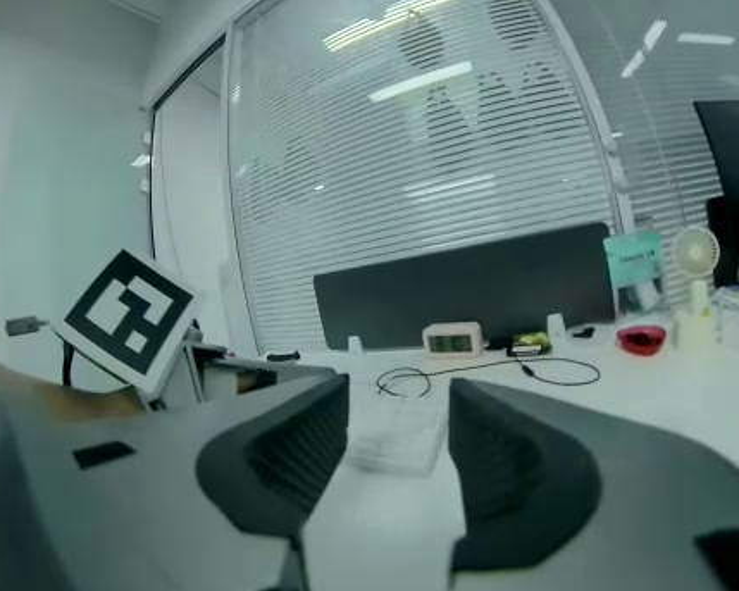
Prompt: Give me the direct distance from the keyboard at 400,441 to the surface at 445,326. In mm, please. No need to be exact. Leave out the unit.
Response: 331

Prompt: Find the distance between the surface at 260,240 and the camera. In mm, please. No need to be exact. Leave out the unit.
Response: 923

Prompt: So how far is the surface at 260,240 from the surface at 238,290? In mm, please. No need to be exact. Leave out the unit.
Response: 221

Prompt: What's the range from the camera to the keyboard at 400,441? In mm, please. No need to be exact. Leave out the unit.
Response: 331

Prompt: Which is closer: the surface at 448,81, the surface at 238,290?
Response: surface at 448,81

Prompt: How far is it from the surface at 452,259 over to the surface at 500,43? In mm, please. No need to be exact. Leave out the unit.
Response: 667

